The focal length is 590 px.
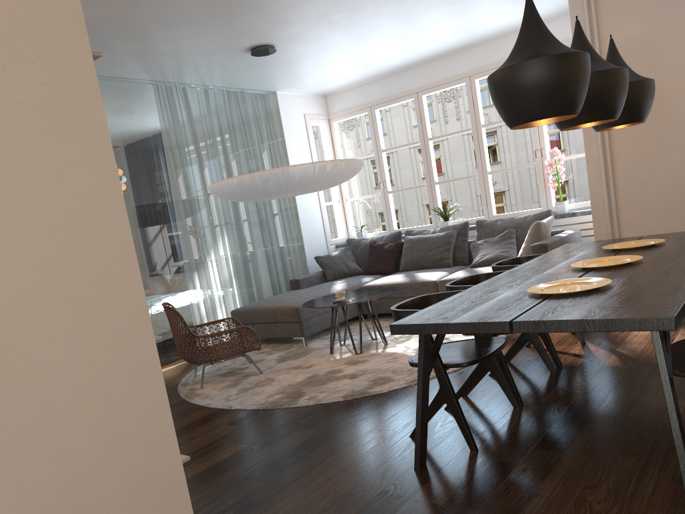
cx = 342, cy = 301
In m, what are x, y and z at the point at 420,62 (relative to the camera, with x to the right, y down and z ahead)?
(0.92, -2.82, 6.99)

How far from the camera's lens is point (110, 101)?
545 centimetres

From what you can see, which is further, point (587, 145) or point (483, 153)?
point (483, 153)

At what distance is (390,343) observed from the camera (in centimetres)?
516

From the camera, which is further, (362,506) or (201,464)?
(201,464)

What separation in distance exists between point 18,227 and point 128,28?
4.19 meters

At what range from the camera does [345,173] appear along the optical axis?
522 centimetres

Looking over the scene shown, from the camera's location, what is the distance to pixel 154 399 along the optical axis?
96cm

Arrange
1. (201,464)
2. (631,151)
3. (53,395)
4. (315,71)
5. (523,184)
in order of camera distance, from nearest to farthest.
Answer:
(53,395)
(201,464)
(631,151)
(315,71)
(523,184)

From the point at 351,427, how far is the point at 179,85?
4.37 metres

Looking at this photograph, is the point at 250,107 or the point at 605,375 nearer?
the point at 605,375

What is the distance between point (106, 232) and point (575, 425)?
8.27 ft

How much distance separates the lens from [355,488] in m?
2.58

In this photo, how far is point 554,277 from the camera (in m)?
3.03

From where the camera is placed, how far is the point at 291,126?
291 inches

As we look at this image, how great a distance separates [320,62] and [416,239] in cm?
216

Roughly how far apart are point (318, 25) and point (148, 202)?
2.28m

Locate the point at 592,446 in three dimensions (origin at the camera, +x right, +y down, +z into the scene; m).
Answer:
(1.09, 0.63, 2.59)

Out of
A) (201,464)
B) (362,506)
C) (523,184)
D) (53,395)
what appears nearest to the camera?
(53,395)

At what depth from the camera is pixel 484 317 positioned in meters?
2.35

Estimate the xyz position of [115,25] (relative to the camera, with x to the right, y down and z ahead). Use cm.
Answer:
(-164, -199, 426)

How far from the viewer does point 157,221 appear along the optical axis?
5787 mm

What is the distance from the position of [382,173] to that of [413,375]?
415 centimetres
